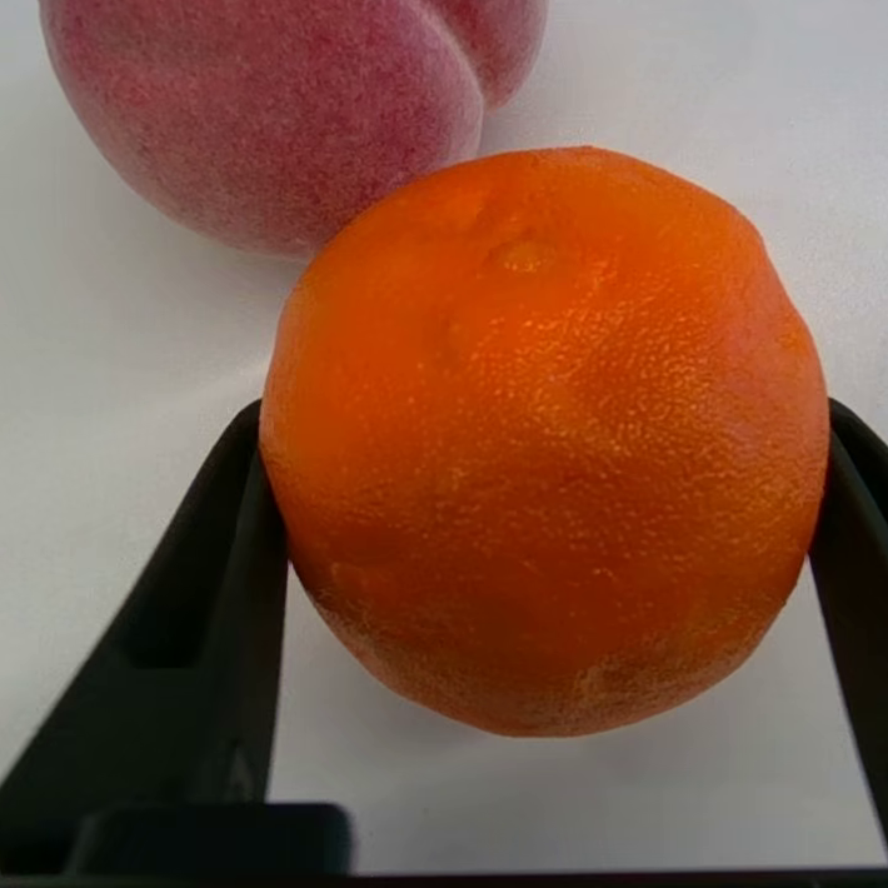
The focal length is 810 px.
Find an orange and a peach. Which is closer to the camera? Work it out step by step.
Orange: pixel (545, 410), depth ≈ 7.7 cm
Peach: pixel (268, 98), depth ≈ 9.8 cm
Compare the depths: 7.7 < 9.8
Closer: orange
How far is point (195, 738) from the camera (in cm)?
6.9
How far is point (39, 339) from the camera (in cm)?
15.5
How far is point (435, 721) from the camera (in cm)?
14.9
